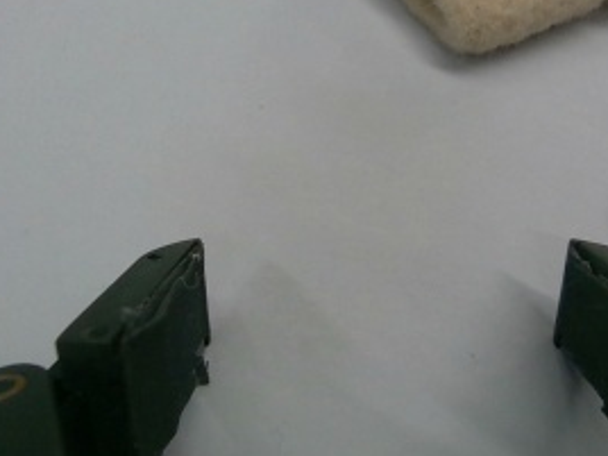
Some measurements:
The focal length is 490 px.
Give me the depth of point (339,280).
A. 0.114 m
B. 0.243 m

A

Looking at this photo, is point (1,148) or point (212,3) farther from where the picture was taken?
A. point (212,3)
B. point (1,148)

A

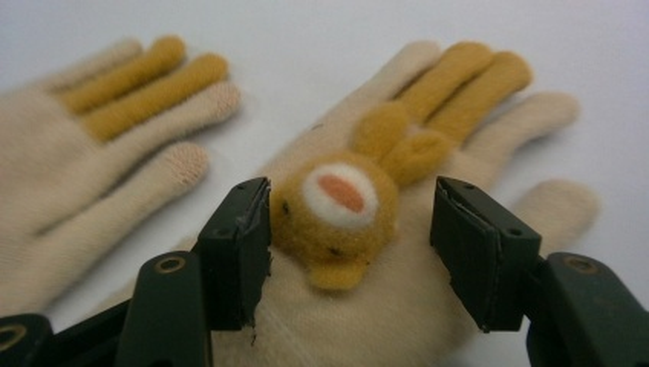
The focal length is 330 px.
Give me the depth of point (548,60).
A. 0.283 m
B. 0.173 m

B

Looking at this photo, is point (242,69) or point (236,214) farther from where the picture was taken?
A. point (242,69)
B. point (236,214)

A

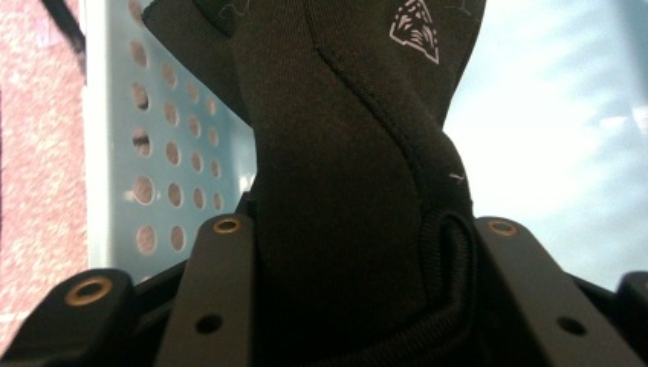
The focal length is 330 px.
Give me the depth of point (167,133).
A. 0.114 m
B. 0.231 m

A

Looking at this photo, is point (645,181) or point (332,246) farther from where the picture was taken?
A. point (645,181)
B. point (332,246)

A

